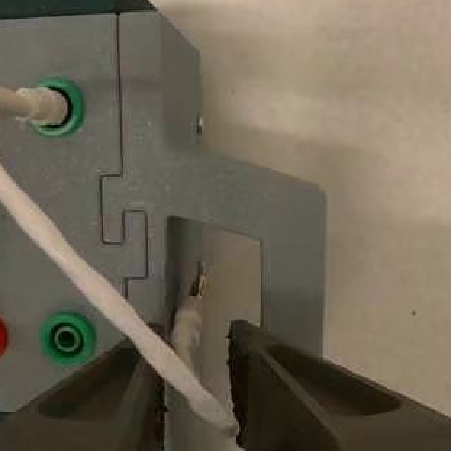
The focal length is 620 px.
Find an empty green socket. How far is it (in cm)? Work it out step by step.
Pixel: (68, 337)
Endpoints: (39, 338), (96, 338)
Size in pixels = 96 - 39 = 57 px
Physical size ≈ 1.4 cm
Distance = focal length · physical size / size in pixels = 620 · 1.4 / 57 = 15.2 cm
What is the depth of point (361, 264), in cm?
22.3
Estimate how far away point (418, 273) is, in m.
0.22
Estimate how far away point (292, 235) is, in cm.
14.1
